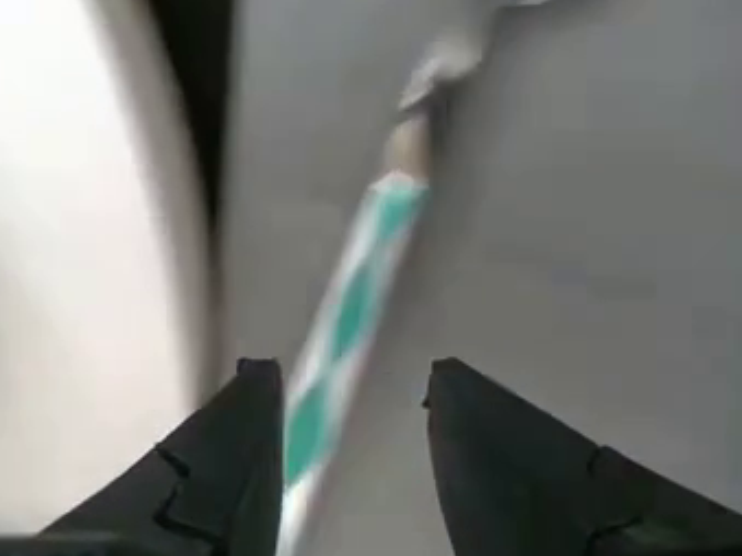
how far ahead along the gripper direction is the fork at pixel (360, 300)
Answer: I'd say 2.5cm.
